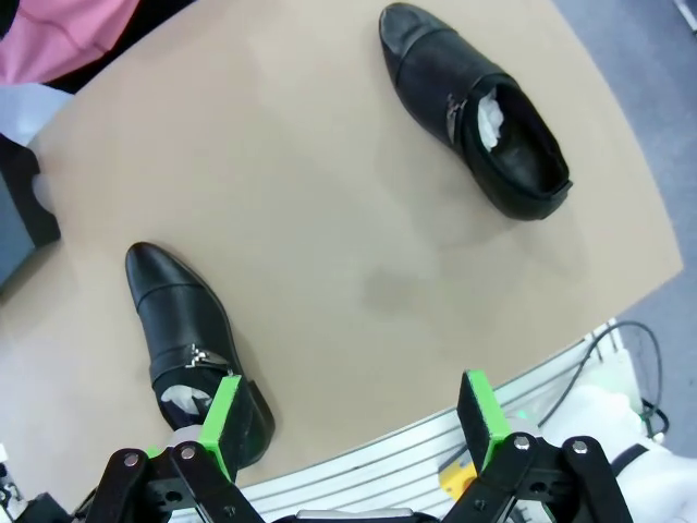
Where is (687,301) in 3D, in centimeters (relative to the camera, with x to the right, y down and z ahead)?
(131.5, 12.4, 112.0)

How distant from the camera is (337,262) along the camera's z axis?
0.413 m

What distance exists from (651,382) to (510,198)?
132.6cm

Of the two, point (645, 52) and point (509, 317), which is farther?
point (645, 52)

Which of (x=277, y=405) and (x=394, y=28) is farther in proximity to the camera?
(x=277, y=405)

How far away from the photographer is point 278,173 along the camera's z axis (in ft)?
1.362

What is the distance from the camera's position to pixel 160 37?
16.70 inches

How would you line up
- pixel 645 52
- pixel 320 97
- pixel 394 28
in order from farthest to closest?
pixel 645 52 → pixel 320 97 → pixel 394 28

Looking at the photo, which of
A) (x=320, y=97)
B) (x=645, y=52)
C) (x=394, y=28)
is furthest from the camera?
(x=645, y=52)

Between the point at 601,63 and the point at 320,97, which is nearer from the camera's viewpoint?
the point at 320,97

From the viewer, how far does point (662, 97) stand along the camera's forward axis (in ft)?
3.610

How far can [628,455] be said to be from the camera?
1.037 feet

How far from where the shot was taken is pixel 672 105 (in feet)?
3.591

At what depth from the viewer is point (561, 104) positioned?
374 mm

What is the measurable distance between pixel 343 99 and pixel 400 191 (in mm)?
119

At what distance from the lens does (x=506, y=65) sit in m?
0.379

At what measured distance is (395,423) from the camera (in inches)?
16.36

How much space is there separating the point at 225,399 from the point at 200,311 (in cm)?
29.8

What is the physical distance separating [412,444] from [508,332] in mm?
259

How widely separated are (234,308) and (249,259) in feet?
0.191

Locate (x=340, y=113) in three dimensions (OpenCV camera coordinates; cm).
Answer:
(-0.9, -16.7, 40.4)

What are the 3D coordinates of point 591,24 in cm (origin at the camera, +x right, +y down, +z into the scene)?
(95.5, -95.9, 112.2)

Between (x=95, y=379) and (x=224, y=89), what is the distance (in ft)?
1.391
